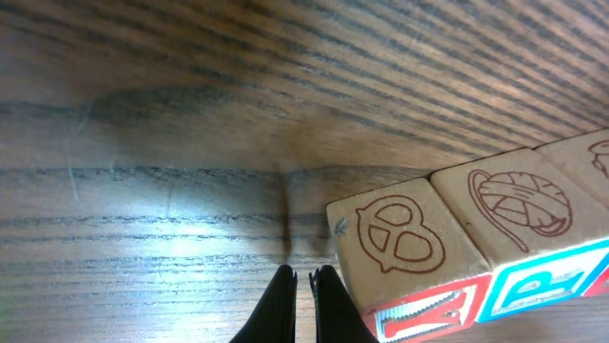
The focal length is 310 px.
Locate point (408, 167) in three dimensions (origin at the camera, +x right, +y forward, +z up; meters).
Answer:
(0.027, 0.083, 0.001)

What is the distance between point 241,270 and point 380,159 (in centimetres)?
5.6

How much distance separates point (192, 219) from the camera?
0.081 meters

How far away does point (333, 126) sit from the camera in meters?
0.070

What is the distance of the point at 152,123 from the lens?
0.203 feet

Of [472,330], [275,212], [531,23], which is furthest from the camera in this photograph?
[472,330]

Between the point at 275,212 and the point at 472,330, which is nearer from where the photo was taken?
the point at 275,212

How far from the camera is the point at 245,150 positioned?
2.75 inches

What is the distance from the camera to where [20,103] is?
0.055m

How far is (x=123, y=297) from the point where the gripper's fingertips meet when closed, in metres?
0.058

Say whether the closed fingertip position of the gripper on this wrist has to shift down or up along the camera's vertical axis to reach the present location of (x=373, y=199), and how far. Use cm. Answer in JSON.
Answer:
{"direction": "up", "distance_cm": 2.6}

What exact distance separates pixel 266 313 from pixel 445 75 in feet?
0.209

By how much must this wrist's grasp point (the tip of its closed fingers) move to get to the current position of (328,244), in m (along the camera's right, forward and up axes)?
(0.008, 0.003, 0.011)

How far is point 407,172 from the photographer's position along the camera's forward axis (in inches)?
3.30

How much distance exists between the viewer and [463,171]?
0.083 meters

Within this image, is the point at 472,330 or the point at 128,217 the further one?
the point at 472,330

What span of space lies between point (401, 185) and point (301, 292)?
0.190 ft

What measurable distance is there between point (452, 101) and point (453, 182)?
0.87 inches

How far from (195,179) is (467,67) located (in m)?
0.066

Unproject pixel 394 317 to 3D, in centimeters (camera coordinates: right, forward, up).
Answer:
(2.1, 7.1, -3.4)

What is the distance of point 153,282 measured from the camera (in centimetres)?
9.6

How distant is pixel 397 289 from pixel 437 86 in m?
0.045

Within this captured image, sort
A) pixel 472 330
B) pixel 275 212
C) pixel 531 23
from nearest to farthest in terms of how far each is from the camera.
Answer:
pixel 531 23 < pixel 275 212 < pixel 472 330

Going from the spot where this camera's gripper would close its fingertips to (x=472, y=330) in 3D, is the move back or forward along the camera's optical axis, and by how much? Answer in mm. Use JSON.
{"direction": "forward", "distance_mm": 82}

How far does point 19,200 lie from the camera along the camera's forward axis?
0.223 feet

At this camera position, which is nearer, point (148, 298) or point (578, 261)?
point (578, 261)

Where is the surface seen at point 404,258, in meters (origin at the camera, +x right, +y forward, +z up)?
(0.023, 0.071, -0.020)
